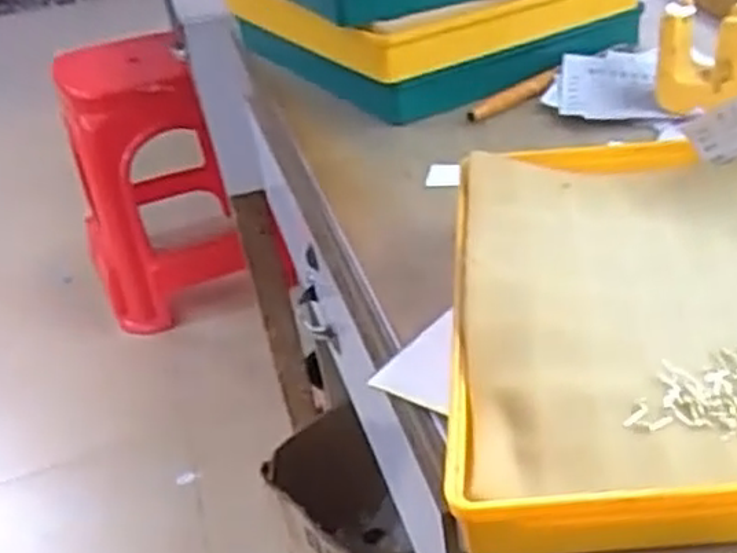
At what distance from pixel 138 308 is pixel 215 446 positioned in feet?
1.263

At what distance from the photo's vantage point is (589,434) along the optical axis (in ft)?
1.121

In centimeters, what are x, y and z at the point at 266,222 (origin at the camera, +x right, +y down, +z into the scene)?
(-11.3, -6.0, 106.2)

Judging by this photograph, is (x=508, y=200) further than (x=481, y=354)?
Yes

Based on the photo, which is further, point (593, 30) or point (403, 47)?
point (593, 30)

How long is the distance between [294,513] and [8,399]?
0.978 metres

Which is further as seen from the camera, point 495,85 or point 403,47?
point 495,85

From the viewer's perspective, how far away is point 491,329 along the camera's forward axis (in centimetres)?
38.0

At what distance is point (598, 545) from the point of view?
31.5 cm

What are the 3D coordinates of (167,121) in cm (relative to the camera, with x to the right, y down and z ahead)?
(-35.2, -27.4, 171.4)

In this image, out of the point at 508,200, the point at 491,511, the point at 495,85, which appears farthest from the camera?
the point at 495,85

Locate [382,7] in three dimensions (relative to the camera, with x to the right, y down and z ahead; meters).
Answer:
(0.014, -0.194, 0.667)

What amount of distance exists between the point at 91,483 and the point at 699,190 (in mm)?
1397

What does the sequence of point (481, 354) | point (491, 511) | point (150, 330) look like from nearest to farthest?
point (491, 511), point (481, 354), point (150, 330)

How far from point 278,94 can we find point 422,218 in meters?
0.287

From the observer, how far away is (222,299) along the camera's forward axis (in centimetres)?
191.7

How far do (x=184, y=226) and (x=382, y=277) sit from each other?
158.9cm

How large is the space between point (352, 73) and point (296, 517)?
1.639ft

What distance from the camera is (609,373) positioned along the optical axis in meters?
0.359

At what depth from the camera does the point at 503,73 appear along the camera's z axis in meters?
0.707

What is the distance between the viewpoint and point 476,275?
41.1 cm

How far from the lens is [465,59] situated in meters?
0.681

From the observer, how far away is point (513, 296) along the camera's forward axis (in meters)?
0.395
